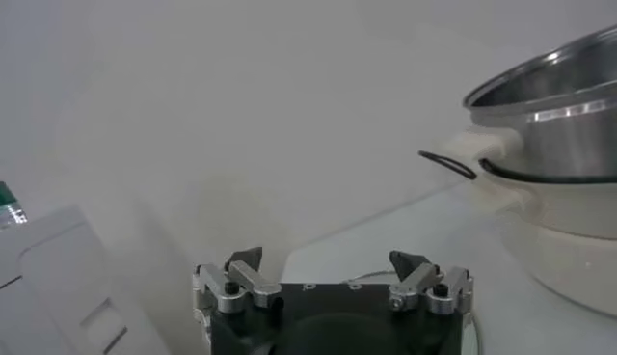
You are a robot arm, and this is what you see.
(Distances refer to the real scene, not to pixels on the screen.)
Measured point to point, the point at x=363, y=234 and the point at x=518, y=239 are 33 centimeters apart.
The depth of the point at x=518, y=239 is 36 centimeters.
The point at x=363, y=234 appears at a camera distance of 66 centimeters.
